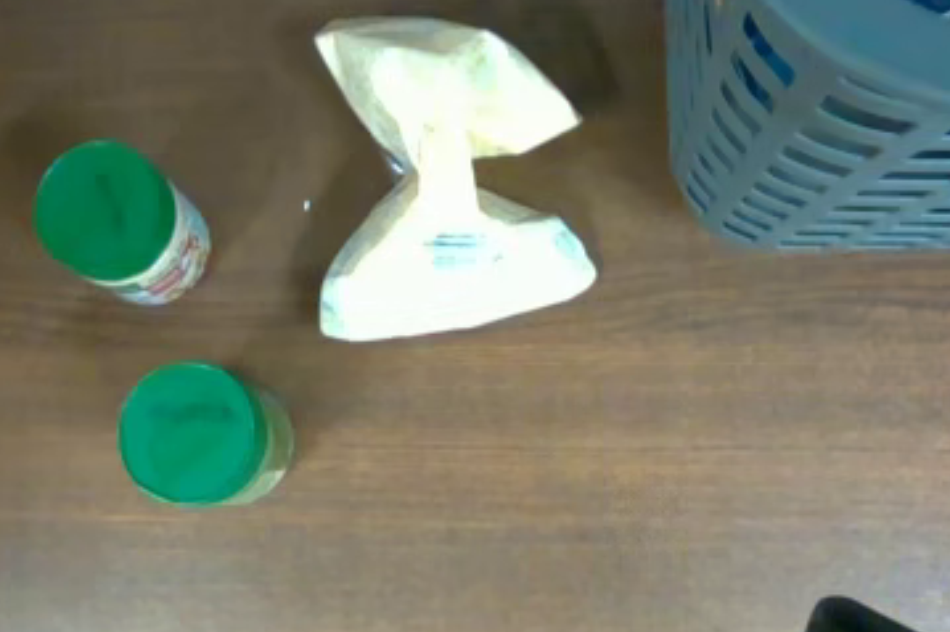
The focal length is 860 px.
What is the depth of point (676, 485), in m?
0.433
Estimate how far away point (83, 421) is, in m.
0.490
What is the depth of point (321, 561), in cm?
45.6
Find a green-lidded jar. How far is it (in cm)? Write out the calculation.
Position in the image: (205, 424)
Opposite edges: (206, 366), (206, 503)
Size in the image = 503 - 366 = 137 px
Actual size ≈ 6.2 cm
Depth = focal length · actual size / size in the image = 860 · 6.2 / 137 = 38.9 cm
